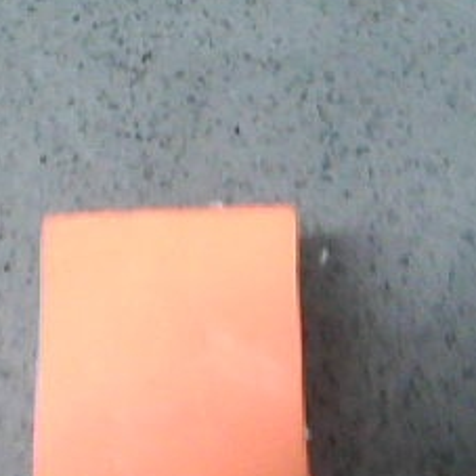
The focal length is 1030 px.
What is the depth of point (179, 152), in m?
0.316
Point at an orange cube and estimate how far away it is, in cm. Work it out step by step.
Pixel: (168, 384)
Edges: (37, 371), (299, 365)
Size in pixels = √((299 − 37)² + (371 − 365)²) = 262 px
Physical size ≈ 5.7 cm
Distance = focal length × physical size ÷ size in pixels = 1030 × 5.7 ÷ 262 = 22.4 cm
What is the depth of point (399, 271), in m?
0.297
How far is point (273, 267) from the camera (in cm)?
23.2
